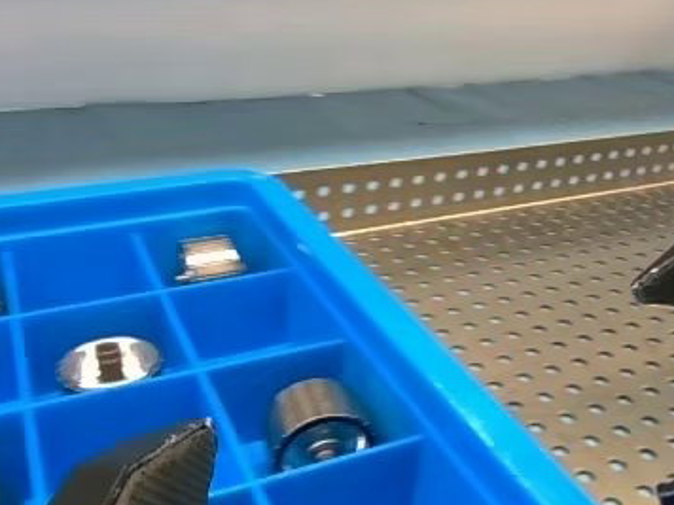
Query: Find out if the spot at pixel (165, 226) is farther than 80 centimetres from the camera
Return a boolean.
Result: false
Query: Need depth of the spot at pixel (392, 271) from the camera. In cm, please. Say it as you would aloud.
Result: thirty-nine centimetres
Query: ok so the spot at pixel (12, 458) and the spot at pixel (93, 159), which one is further away from the camera in this shot
Result: the spot at pixel (93, 159)
